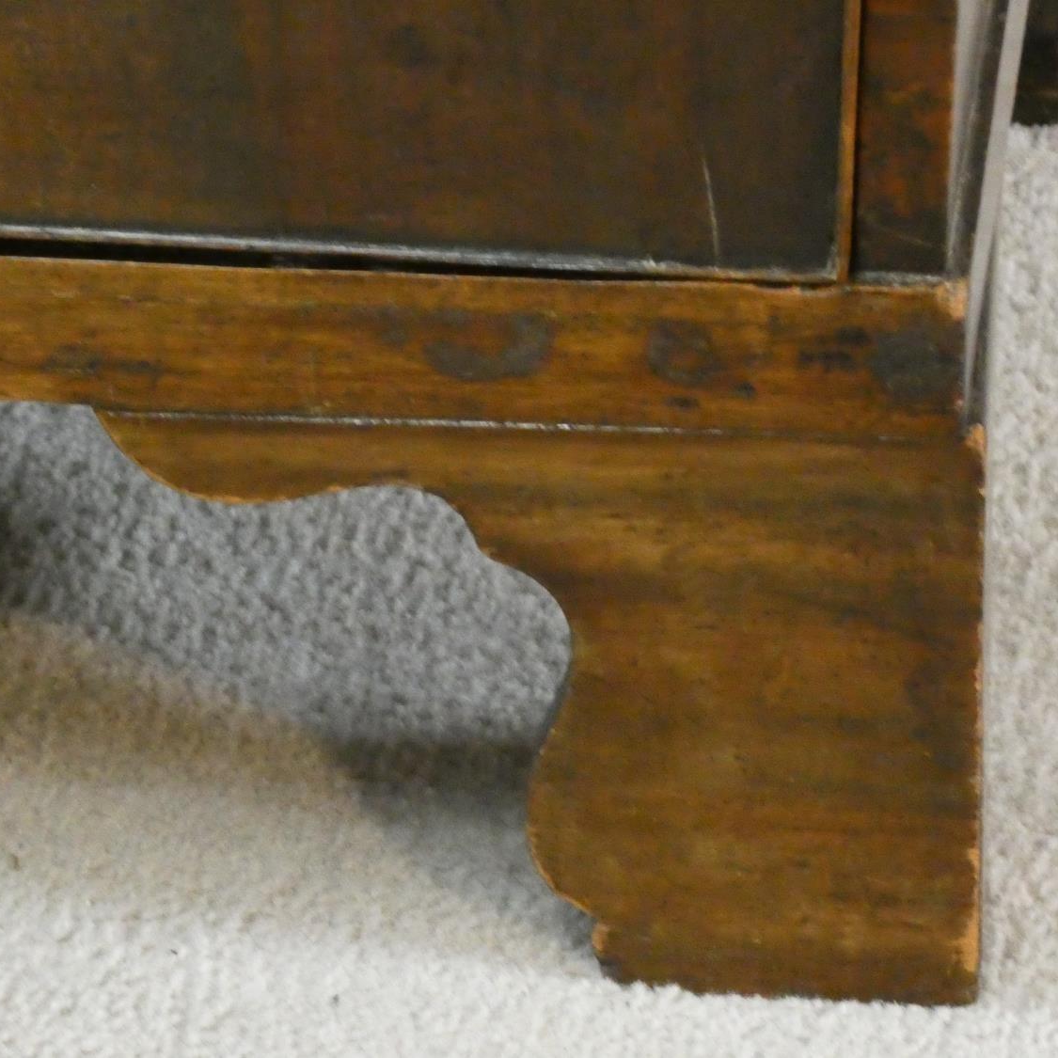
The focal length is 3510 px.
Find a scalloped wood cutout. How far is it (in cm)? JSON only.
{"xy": [716, 682], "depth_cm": 77.8}
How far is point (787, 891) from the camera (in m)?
0.794
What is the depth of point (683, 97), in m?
0.727
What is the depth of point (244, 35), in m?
0.739
